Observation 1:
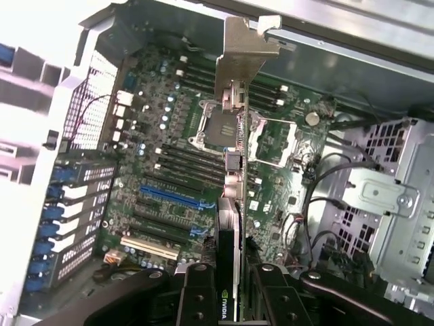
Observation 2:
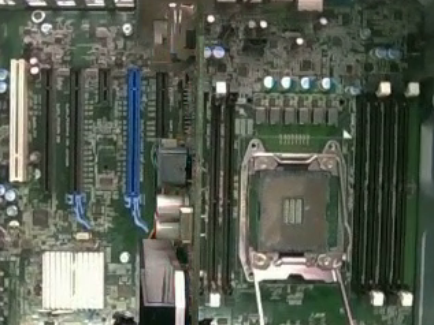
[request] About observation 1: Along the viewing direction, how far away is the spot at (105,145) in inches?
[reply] 14.5
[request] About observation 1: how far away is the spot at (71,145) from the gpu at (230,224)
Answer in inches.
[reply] 9.4
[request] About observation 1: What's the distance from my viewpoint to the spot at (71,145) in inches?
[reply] 11.7
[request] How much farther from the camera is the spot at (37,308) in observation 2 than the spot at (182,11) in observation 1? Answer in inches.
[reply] 4.8
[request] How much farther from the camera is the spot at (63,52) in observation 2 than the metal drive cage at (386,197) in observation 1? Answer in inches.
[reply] 2.6
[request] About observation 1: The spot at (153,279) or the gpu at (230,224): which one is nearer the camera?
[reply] spot at (153,279)
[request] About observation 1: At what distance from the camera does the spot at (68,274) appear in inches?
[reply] 13.1
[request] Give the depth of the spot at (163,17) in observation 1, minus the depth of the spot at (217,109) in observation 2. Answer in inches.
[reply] -4.1
